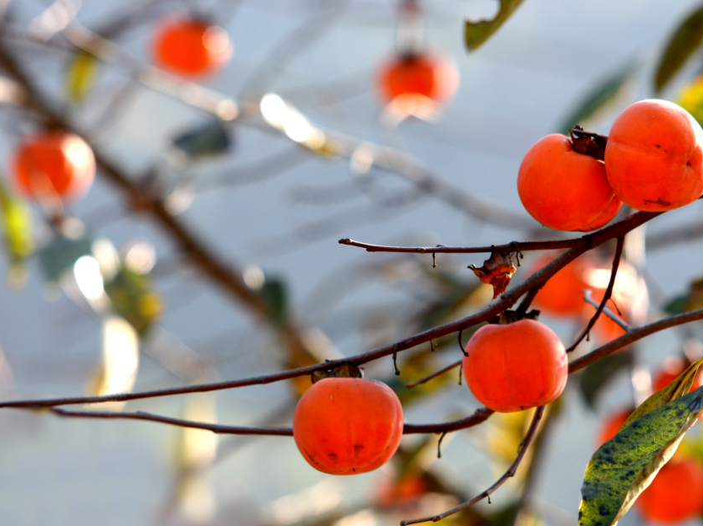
How far away does the green leaf at <638, 457> sit from the point where this was shot, in m?

around 0.632 m

Say the depth of the persimmon calyx at <337, 372>. Give it in m.

around 0.693 m

How far apart, point to point, are the green leaf at <638, 457> and the tree branch at <262, 431>, in m?

around 0.220 m

Could you tell me how long the tree branch at <262, 431> is in the real world, in m?

around 0.280 m

What distance separates the tree branch at <262, 431> from the camera, in m?

around 0.694 m

The persimmon calyx at <337, 372>: how long, in m?

around 0.031 m

